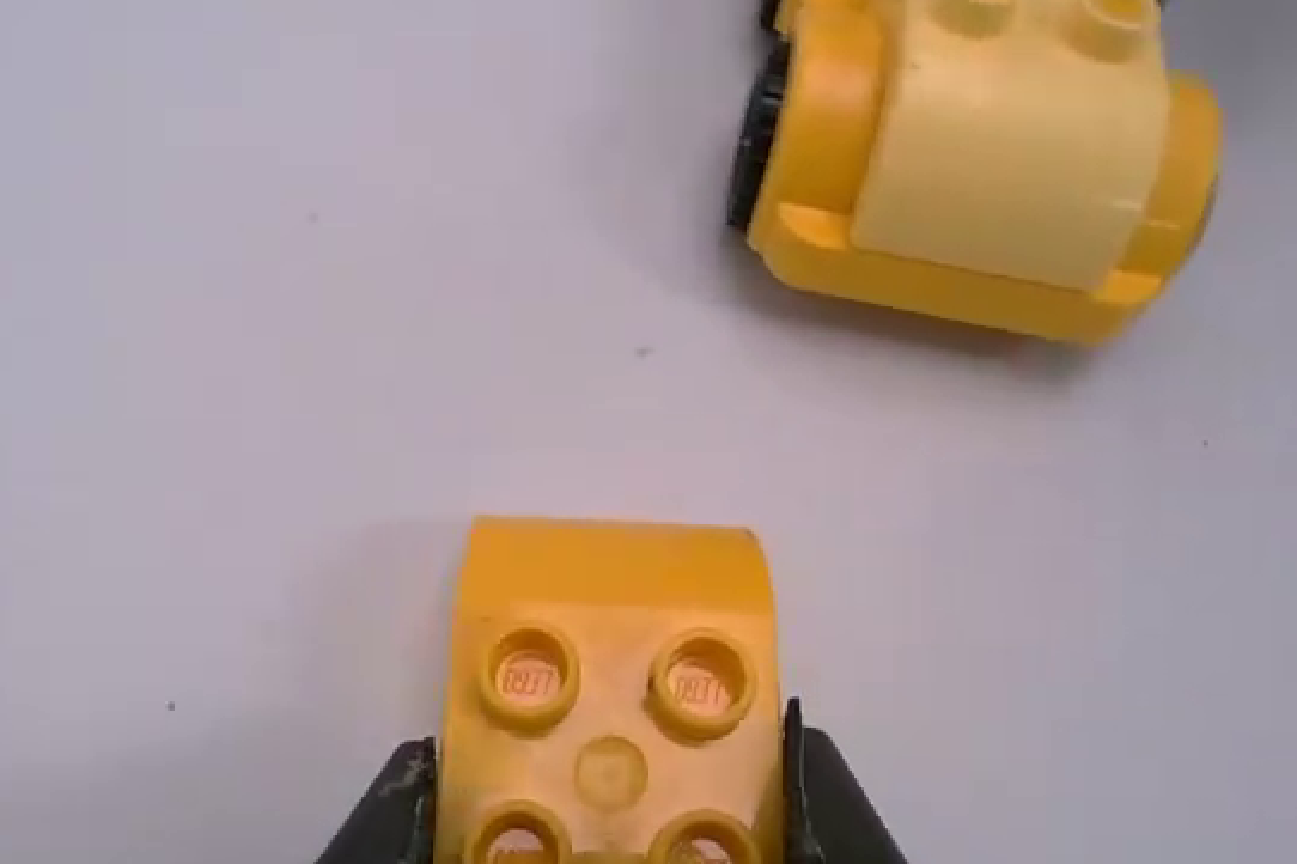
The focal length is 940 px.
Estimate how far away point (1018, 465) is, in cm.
13.0
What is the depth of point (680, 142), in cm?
15.4
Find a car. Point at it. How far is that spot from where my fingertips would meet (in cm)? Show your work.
Where the fingertips would meet: pixel (573, 800), depth: about 9.5 cm
Car: pixel (999, 142), depth: about 11.1 cm
Ahead = object depth - fingertip depth = 11.1 - 9.5 = 1.6 cm
Right of the fingertips: about 5.1 cm
Down from the fingertips: about -7.3 cm
Total distance = sqrt(ahead^2 + right^2 + down^2) = sqrt(1.6^2 + 5.1^2 + (-7.3)^2) = 9.0 cm
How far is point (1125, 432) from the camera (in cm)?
13.3
